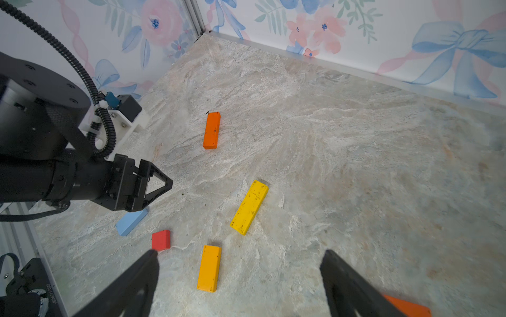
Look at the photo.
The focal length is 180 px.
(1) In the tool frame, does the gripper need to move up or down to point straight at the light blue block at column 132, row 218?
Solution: down
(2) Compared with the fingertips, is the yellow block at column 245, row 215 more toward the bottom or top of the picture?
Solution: top
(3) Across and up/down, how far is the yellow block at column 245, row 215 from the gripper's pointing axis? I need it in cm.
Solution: right by 0.4 cm; down by 13.4 cm
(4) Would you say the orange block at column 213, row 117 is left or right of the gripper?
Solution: left
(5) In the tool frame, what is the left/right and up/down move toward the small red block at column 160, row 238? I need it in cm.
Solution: left by 15.1 cm; down by 18.0 cm
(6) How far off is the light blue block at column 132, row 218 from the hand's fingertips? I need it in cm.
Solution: 34.7 cm
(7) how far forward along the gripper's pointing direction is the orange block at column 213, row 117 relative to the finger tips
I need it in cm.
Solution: 35.8 cm
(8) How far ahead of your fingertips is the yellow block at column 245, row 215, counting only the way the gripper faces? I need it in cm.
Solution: 17.4 cm
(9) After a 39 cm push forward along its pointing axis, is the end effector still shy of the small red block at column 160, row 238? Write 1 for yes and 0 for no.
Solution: 0
